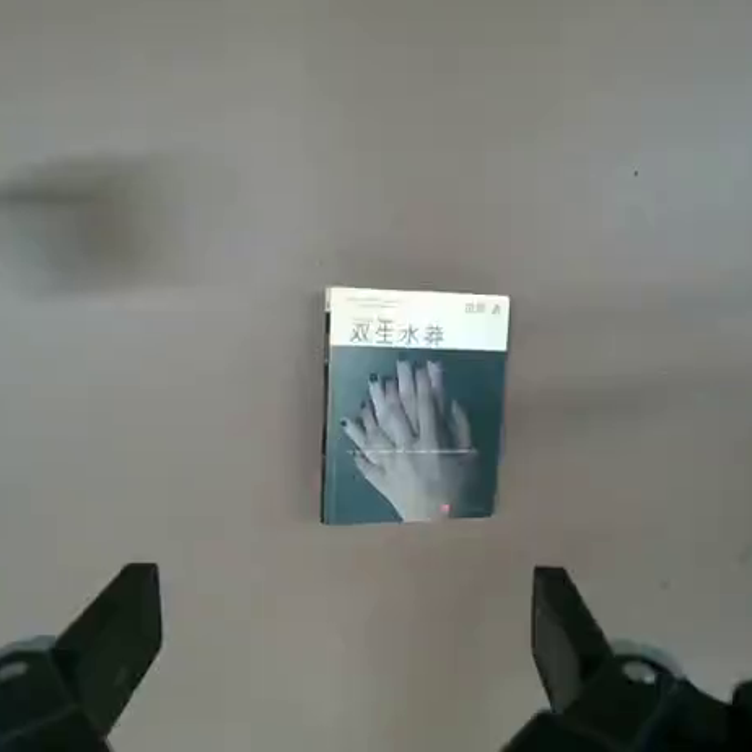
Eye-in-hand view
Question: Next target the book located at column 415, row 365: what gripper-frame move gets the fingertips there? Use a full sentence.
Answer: Reaching the book located at column 415, row 365 means the fingers travel 3.0 centimetres to the right, 0.3 centimetres up and 41.5 centimetres forward.

